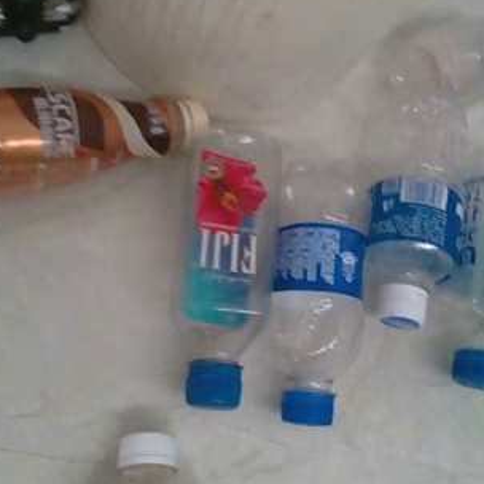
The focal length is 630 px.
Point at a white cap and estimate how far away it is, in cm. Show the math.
Position in the image: (147, 448)
Opposite edges: (118, 451), (175, 451)
Size in pixels = 175 - 118 = 57 px
Real size ≈ 2.9 cm
Depth = focal length · real size / size in pixels = 630 · 2.9 / 57 = 32.1 cm
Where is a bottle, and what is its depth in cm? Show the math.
Position in the image: (323, 207)
Opposite edges: (314, 425), (322, 165)
Size in pixels = √((322 - 314)² + (425 - 165)²) = 260 px
Real size ≈ 16.3 cm
Depth = focal length · real size / size in pixels = 630 · 16.3 / 260 = 39.5 cm
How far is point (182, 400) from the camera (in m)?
0.36
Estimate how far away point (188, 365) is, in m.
0.37
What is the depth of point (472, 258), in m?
0.41
